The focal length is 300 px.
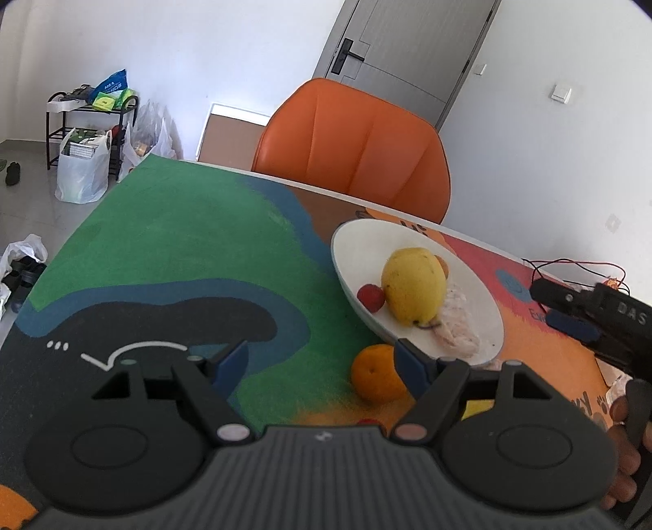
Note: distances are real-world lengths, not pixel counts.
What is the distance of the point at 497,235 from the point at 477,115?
74.7 cm

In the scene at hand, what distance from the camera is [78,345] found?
147 mm

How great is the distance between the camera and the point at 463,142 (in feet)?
4.858

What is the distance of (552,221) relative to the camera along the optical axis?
0.892 meters

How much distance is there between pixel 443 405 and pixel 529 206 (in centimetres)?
128.5

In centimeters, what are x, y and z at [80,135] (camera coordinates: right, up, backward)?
(-130.9, 73.9, -111.6)

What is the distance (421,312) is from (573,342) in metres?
0.431

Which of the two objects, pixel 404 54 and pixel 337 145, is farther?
pixel 404 54

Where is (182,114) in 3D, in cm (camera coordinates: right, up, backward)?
(-83.4, 93.7, -148.8)

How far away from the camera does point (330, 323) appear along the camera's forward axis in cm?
25.2

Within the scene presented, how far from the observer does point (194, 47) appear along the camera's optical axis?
1.234 meters

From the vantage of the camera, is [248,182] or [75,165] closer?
[248,182]

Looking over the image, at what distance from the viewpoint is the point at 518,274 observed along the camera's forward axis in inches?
20.87

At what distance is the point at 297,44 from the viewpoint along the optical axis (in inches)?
52.10

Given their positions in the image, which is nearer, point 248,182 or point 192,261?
point 192,261

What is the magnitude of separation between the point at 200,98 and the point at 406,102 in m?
1.237

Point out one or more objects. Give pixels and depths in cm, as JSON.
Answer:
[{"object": "pale pink wrapped fruit", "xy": [457, 322], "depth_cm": 25.7}, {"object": "yellow pear", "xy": [412, 285], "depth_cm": 25.0}, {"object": "white plate", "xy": [477, 281], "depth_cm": 33.0}, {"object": "orange chair", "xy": [359, 147], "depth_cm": 68.1}, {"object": "small red fruit", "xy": [371, 297], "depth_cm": 25.9}]

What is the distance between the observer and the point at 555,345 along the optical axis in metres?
0.373
